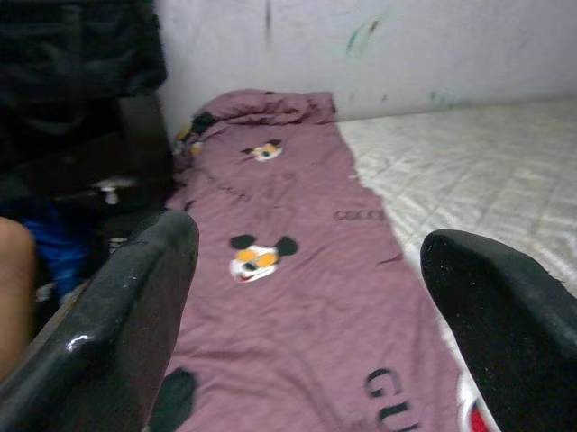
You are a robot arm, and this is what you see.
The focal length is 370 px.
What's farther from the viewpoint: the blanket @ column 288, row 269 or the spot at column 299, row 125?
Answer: I'd go with the spot at column 299, row 125.
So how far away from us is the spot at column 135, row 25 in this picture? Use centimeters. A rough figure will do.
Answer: Depth: 82 centimeters.
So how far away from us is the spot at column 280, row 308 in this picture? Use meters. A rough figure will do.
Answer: It's 0.57 meters away.
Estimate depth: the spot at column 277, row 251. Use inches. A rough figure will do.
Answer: 27 inches.
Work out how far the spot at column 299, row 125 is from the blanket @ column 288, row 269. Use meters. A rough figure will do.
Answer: Looks like 0.67 meters.
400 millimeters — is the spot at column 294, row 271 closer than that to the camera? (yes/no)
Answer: No.
